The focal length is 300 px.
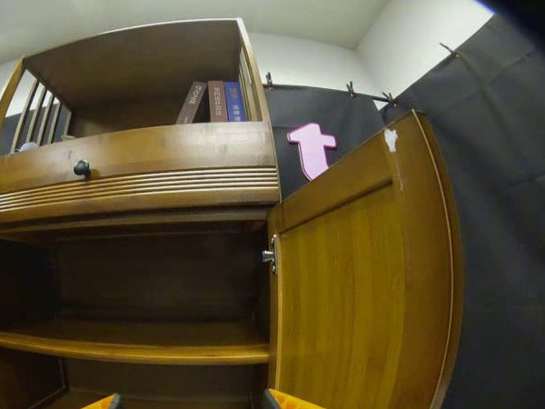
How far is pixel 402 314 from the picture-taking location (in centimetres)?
15.7

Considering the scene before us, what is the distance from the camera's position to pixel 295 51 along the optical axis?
196.6 centimetres

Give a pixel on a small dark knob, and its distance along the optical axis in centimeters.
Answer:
(80, 167), 37.1 centimeters

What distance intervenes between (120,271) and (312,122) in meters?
1.00

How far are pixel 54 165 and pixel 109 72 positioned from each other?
21.45 inches

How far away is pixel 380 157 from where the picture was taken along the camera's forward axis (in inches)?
7.51

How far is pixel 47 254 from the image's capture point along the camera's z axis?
62.9 cm

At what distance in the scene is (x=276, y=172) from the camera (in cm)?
44.6

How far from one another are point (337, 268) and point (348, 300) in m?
0.03

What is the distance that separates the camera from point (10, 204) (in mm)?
352

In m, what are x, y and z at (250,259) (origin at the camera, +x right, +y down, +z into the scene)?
(-0.060, 0.172, 0.789)

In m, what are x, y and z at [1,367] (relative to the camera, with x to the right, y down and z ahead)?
(-0.569, 0.383, 0.318)

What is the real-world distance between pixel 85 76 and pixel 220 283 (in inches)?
33.54

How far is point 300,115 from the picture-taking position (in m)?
1.22

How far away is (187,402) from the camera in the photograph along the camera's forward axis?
2.105ft

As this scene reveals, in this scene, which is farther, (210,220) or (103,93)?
(103,93)

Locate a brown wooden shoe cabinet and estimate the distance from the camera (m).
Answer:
(123, 172), 0.402 m

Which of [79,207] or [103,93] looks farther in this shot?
[103,93]

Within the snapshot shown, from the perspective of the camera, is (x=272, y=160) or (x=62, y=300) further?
(x=62, y=300)
